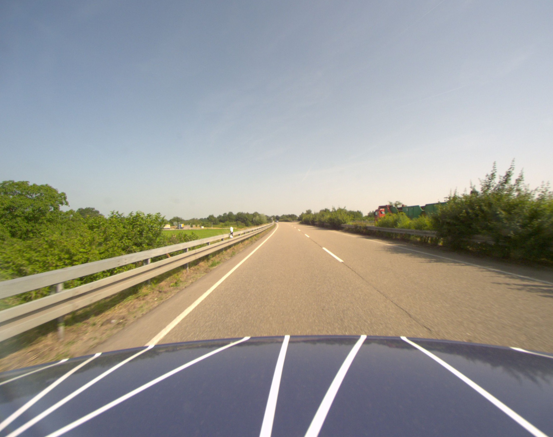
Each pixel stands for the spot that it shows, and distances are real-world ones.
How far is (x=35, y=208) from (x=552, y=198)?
64640 mm

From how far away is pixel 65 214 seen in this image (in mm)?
59533

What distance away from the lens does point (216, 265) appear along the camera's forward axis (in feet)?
28.5

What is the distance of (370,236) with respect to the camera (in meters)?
19.5

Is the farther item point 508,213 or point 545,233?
point 508,213

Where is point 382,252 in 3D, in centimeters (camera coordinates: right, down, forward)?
(492, 157, 1019)

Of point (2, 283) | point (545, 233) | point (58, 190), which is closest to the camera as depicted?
point (2, 283)

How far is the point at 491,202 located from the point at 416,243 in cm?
553

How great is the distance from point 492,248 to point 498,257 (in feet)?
1.50

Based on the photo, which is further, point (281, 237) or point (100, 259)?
point (281, 237)

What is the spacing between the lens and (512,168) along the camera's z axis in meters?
7.58

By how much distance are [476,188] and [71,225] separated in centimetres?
7910

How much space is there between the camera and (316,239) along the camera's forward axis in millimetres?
17989

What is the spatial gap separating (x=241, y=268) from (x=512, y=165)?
10310 mm

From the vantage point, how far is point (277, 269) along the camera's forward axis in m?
7.63

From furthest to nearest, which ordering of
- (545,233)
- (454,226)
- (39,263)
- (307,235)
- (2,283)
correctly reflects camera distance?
1. (307,235)
2. (454,226)
3. (39,263)
4. (545,233)
5. (2,283)

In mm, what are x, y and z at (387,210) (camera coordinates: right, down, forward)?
(16277, -1126, 32119)

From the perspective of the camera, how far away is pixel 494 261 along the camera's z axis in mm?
7523

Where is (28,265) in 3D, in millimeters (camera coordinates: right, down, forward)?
(-6817, 1307, 6581)

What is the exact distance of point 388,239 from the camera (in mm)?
15904

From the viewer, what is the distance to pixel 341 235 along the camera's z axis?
833 inches

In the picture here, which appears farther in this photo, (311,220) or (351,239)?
(311,220)

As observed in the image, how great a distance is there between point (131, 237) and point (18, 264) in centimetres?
399
